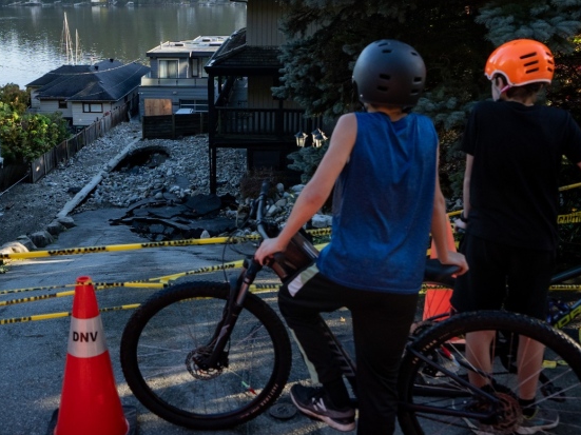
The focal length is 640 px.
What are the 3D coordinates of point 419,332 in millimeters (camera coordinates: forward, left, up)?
(3742, -725, -654)

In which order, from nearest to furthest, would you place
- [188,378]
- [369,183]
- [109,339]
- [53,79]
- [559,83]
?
[369,183] < [188,378] < [109,339] < [559,83] < [53,79]

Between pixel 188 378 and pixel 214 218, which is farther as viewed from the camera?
pixel 214 218

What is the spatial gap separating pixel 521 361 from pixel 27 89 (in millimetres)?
52595

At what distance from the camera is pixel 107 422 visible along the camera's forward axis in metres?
3.43

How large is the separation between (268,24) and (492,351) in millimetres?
19559

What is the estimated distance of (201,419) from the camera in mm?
3668

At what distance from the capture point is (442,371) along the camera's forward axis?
3168 millimetres

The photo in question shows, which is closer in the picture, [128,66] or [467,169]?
[467,169]

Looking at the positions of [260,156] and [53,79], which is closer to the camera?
[260,156]

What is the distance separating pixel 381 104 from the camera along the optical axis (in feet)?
9.11

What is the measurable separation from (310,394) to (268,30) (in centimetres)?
1977

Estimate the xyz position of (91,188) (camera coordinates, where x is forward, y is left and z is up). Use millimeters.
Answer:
(27453, 8851, 1311)

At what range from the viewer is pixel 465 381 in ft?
10.7

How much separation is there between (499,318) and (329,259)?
0.86 meters

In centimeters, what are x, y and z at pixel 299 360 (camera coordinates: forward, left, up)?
(478, -6, -106)

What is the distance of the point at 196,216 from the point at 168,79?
2858 cm

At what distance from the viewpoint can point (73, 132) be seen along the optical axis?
4416 centimetres

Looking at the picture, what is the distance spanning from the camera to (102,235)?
18.6 m

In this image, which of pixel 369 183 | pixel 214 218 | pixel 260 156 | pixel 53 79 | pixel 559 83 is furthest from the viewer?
pixel 53 79

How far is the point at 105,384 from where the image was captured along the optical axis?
3.41 meters

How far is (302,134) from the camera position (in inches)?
764

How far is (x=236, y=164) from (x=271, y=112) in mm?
5840
